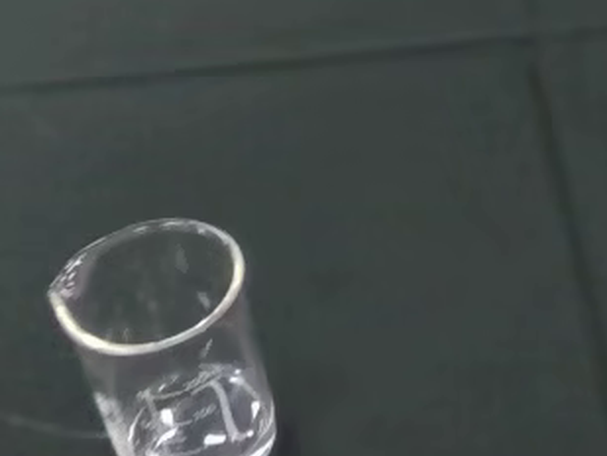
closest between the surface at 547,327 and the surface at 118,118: The surface at 547,327
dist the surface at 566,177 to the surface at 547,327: 4.0 inches
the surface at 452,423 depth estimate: 19.6 inches
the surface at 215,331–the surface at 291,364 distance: 4.1 inches
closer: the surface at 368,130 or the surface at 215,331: The surface at 215,331
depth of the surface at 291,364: 21.1 inches
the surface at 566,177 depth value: 23.5 inches
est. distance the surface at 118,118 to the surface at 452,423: 11.2 inches
